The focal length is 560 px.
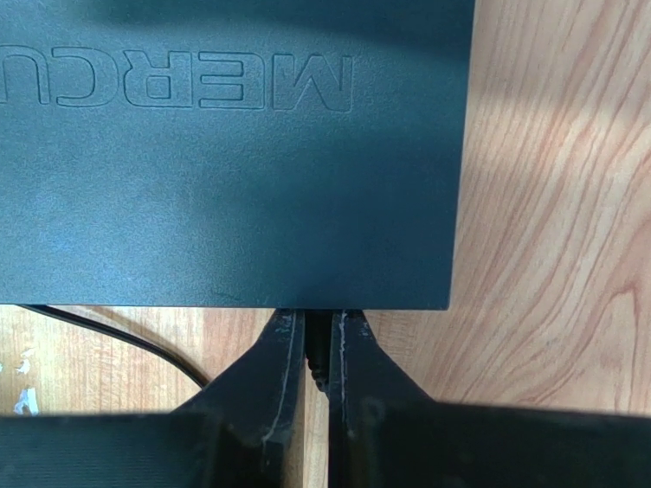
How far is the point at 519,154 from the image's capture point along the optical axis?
0.14 metres

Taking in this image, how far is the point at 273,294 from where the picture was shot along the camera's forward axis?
0.12 metres

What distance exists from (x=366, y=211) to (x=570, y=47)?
2.81 inches

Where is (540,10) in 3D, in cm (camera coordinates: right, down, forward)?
(5.3, -5.7, 13.7)

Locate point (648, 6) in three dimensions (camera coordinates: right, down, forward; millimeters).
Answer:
(80, -59, 138)

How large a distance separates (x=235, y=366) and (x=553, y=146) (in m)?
0.10

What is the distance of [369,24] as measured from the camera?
109mm

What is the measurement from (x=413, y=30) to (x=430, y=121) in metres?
0.02

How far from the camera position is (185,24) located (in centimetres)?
10.8

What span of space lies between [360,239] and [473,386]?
6.9cm

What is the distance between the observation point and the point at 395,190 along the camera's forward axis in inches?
4.57

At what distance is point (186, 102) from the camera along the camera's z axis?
0.11 metres

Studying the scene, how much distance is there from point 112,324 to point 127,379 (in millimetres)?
17

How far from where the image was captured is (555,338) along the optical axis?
158 millimetres

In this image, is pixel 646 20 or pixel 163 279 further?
pixel 646 20

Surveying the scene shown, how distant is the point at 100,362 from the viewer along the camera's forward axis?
15.3 centimetres

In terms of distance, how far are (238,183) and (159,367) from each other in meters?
0.07

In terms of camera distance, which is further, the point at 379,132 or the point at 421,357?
the point at 421,357

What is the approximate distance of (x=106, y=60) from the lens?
0.11 metres

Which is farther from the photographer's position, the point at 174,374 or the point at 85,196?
the point at 174,374

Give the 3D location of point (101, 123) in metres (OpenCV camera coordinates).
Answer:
(-0.045, -0.024, 0.111)
